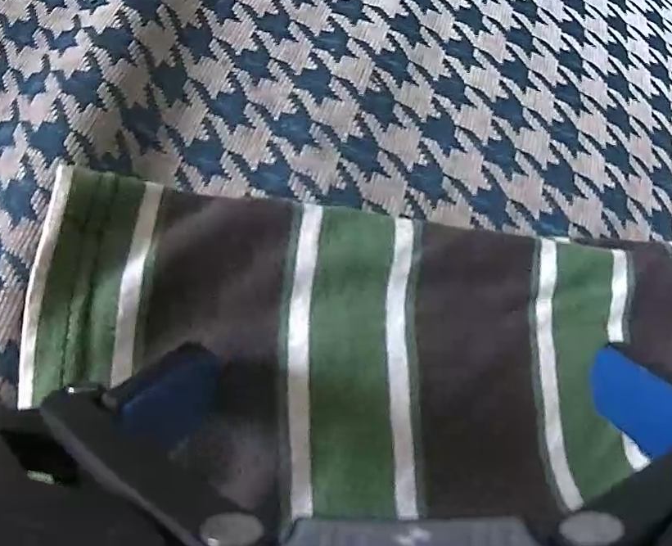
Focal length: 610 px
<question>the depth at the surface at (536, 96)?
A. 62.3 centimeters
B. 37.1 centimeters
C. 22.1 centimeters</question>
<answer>C.</answer>
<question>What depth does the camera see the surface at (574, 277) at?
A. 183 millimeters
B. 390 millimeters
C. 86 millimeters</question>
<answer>A.</answer>
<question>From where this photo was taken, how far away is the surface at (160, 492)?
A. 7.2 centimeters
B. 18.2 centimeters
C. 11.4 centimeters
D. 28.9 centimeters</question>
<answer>A.</answer>
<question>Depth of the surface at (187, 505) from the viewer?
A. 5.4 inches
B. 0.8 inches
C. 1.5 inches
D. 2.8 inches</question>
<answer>D.</answer>
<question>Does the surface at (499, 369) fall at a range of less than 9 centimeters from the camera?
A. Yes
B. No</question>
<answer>B.</answer>
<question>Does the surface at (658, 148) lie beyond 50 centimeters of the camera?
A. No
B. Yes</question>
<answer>A.</answer>
